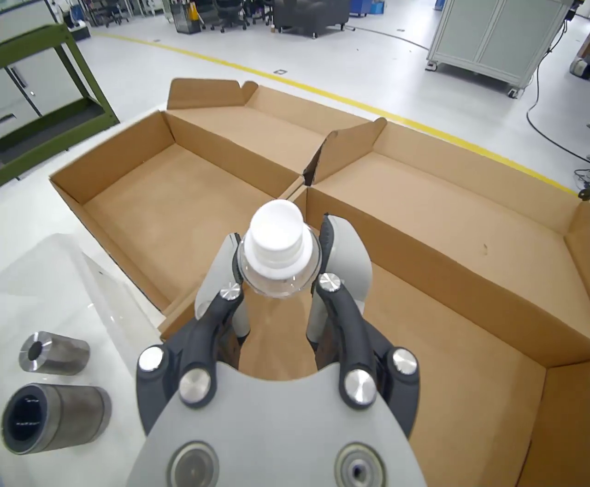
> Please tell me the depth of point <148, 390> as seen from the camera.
6.0 cm
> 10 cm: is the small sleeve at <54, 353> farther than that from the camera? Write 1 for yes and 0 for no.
1
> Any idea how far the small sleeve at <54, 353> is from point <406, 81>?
253.2 cm
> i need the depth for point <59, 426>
15.0 cm
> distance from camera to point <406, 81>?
184.0 cm
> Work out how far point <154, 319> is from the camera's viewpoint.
24.9 cm
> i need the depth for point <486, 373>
19.6 cm
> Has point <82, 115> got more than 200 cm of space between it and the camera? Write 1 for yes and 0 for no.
0
